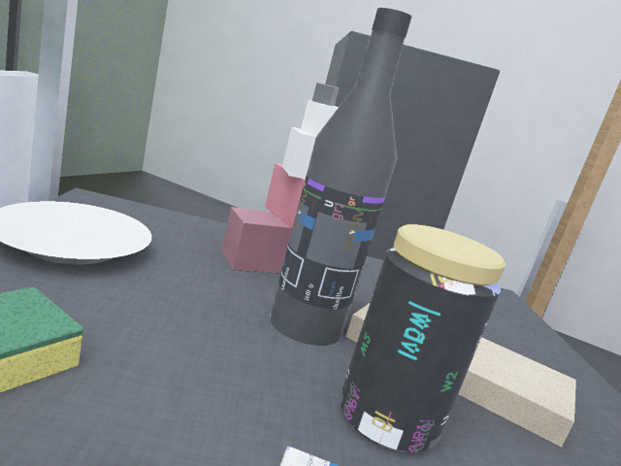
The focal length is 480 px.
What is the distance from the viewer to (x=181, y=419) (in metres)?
0.32

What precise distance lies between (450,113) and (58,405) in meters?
1.57

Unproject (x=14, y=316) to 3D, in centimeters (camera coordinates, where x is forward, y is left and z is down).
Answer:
(32.4, 20.4, 5.8)

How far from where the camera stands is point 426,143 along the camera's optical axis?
65.90 inches

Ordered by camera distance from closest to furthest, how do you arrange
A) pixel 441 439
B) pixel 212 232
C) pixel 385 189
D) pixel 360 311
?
pixel 441 439 < pixel 385 189 < pixel 360 311 < pixel 212 232

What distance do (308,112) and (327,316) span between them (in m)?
0.26

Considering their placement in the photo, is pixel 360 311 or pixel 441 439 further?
pixel 360 311

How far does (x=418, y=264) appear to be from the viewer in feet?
1.04

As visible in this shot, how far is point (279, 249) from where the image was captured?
593 millimetres

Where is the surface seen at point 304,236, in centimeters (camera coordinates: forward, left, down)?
(43.9, 0.6, 0.3)

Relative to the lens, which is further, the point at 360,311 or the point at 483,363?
the point at 360,311

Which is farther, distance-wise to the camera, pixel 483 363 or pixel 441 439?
pixel 483 363

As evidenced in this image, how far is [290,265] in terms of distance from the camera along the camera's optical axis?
45.4cm

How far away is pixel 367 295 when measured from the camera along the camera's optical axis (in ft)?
2.01

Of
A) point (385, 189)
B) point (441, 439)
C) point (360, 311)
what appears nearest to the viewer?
point (441, 439)

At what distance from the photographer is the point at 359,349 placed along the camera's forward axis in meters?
0.36

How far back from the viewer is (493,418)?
0.42 metres

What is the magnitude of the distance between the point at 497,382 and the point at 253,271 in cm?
29.4

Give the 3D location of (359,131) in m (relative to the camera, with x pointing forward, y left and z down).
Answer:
(0.409, -0.041, -0.085)

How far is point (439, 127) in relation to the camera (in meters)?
1.66

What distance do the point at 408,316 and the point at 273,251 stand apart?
0.962 ft

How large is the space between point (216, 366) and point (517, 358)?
0.972ft

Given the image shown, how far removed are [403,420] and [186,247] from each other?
368 millimetres
